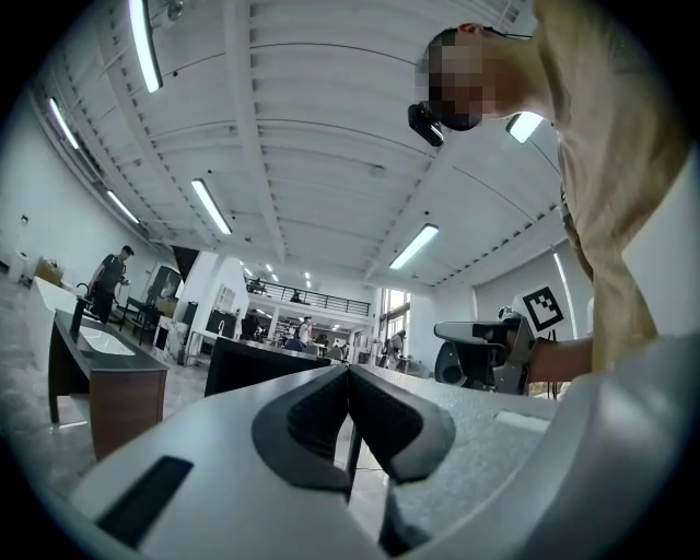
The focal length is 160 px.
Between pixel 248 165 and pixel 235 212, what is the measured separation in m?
1.35

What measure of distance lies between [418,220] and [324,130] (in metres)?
1.68

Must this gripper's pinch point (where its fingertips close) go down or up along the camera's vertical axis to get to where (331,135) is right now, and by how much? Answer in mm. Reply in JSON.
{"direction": "up", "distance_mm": 1512}

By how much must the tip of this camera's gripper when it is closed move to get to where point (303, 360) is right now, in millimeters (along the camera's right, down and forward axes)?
(-160, 197, 378)

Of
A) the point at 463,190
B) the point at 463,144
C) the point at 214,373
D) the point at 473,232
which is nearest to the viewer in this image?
the point at 214,373

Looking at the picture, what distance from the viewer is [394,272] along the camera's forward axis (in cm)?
389.4

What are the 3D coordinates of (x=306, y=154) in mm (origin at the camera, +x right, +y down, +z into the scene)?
(-496, -1409, 1548)

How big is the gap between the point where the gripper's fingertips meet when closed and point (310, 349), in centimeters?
447.5

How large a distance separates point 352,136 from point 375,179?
0.57 m

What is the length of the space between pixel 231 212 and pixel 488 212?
13.540 ft

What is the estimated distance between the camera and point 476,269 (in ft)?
9.81

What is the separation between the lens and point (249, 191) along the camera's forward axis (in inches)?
81.47

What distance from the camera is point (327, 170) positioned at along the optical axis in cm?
171.6

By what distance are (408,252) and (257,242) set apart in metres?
3.10

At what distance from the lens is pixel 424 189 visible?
1646 mm

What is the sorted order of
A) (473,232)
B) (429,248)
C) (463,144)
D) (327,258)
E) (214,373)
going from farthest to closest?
(327,258)
(429,248)
(473,232)
(463,144)
(214,373)

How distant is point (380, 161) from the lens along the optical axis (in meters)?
1.54

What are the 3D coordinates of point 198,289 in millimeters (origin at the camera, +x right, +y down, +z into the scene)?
(-3721, 188, 3201)

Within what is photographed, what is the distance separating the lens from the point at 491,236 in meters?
2.20

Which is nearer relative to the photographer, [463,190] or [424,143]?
[424,143]

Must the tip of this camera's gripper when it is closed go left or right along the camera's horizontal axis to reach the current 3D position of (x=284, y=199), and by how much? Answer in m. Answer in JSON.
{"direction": "left", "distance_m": 0.983}

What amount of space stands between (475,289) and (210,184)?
209.66 inches

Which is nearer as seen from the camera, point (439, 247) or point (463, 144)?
point (463, 144)

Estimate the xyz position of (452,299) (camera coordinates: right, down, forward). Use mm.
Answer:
(2390, 418, 3588)

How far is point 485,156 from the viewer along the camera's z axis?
1.19 meters

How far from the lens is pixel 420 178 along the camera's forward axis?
1.65m
